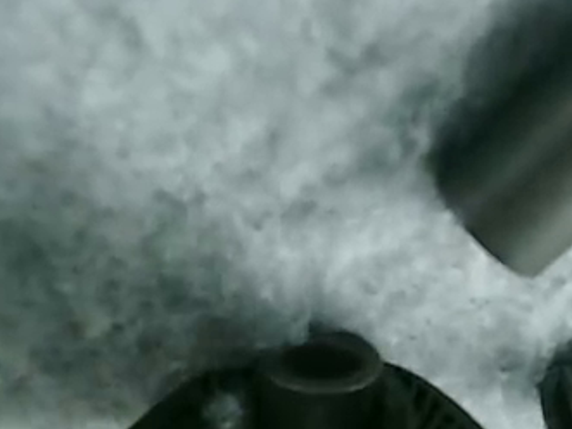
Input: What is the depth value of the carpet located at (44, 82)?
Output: Close to 8.7 centimetres.
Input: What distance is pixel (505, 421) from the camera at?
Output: It's roughly 13.2 centimetres from the lens.
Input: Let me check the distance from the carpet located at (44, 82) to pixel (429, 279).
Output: About 5.7 centimetres apart.
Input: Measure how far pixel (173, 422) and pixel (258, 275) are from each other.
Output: approx 2.2 centimetres
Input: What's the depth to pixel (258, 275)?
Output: Depth: 10.6 centimetres.
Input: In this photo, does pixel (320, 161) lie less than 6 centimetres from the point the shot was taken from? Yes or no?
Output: no
